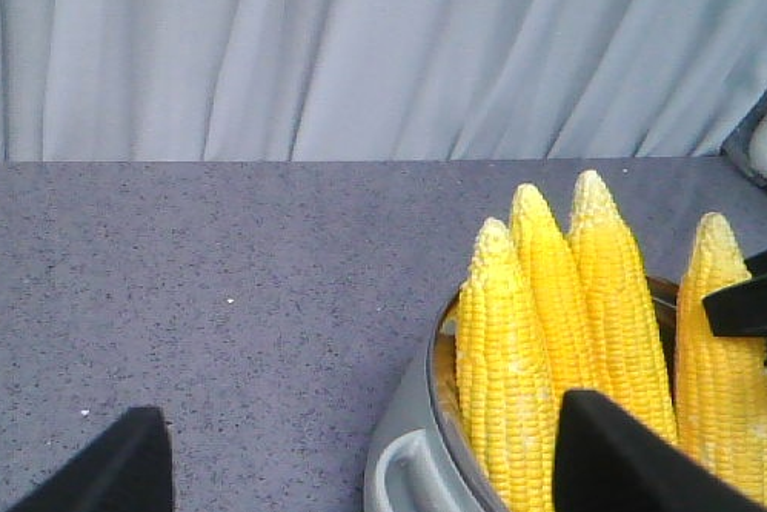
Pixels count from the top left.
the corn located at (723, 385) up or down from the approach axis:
down
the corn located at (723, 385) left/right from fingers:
0.20 meters right
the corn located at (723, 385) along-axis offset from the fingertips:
0.25 meters
